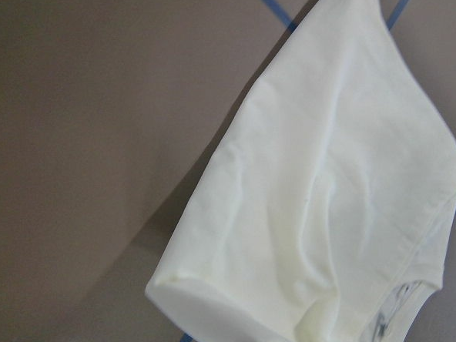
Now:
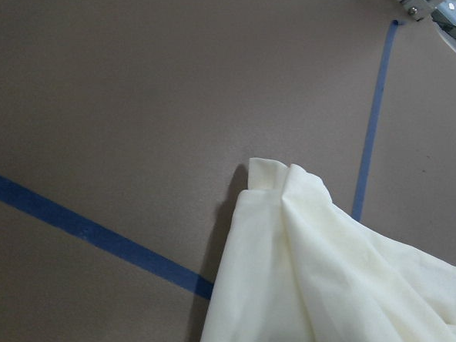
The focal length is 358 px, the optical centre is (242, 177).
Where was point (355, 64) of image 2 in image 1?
out of view
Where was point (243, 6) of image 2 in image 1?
out of view
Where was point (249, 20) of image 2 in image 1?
out of view
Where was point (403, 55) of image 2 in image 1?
out of view
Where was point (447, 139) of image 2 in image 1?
out of view
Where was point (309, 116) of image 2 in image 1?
out of view
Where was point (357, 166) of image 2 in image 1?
out of view
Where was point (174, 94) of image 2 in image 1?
out of view
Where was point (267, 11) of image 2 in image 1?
out of view
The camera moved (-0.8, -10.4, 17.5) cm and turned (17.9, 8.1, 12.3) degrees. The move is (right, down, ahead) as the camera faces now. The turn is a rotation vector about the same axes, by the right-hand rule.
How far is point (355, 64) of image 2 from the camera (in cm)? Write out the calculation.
In image 1: out of view, so can't triangulate
Estimated depth: about 33.9 cm
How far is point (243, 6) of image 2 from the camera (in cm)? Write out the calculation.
In image 1: out of view, so can't triangulate
Estimated depth: about 28.4 cm
